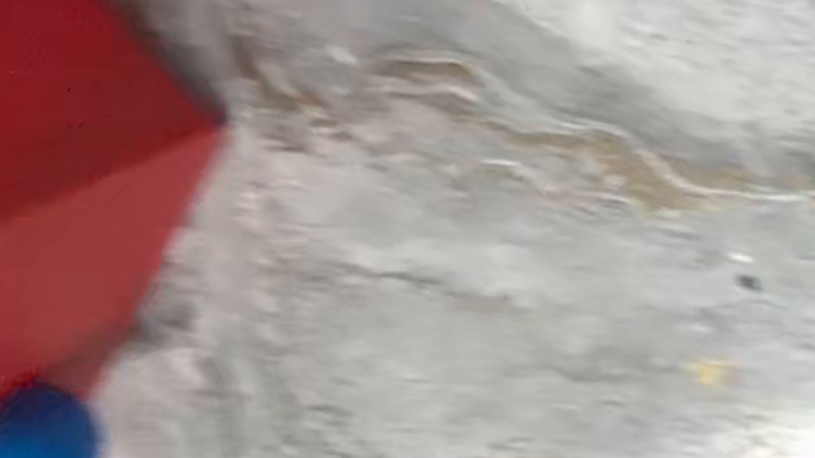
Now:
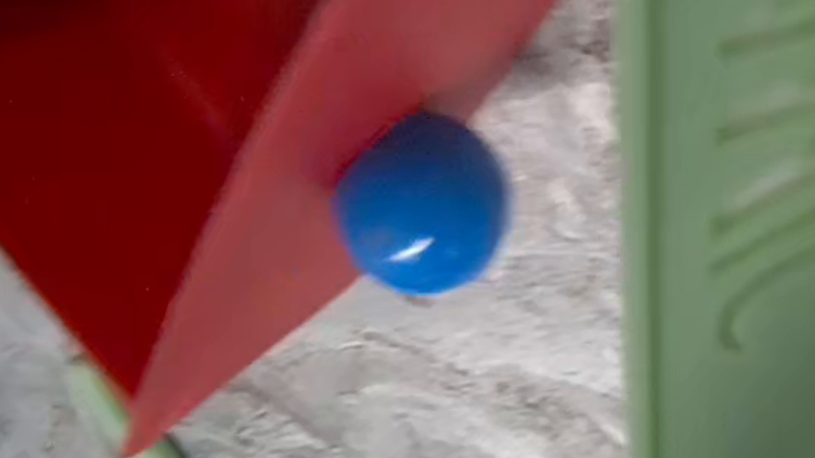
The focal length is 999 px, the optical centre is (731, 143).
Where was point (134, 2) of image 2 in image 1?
out of view
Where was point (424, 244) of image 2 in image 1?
out of view
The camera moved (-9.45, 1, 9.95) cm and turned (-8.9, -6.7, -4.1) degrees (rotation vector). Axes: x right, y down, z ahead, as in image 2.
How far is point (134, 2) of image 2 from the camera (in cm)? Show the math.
Same point in image 1: out of view, so can't triangulate
Depth by eye ~ 25.8 cm
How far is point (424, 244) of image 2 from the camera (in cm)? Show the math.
Same point in image 1: out of view, so can't triangulate
Depth by eye ~ 17.0 cm
